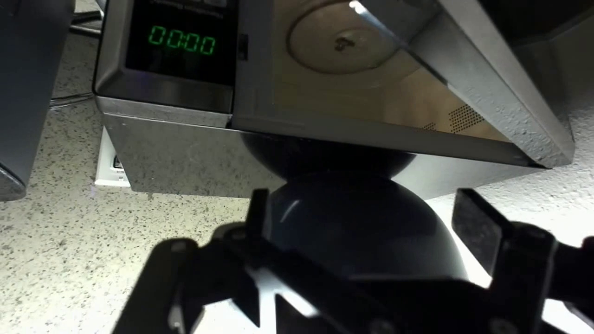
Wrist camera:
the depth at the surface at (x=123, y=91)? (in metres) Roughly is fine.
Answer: 0.22 m
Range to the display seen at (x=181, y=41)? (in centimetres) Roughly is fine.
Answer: 24 cm
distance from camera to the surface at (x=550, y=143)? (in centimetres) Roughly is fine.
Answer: 34 cm
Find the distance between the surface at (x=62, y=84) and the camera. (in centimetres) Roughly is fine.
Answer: 54 cm
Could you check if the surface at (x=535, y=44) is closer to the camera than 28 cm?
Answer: no
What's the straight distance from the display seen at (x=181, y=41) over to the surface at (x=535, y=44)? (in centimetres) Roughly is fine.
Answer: 45 cm
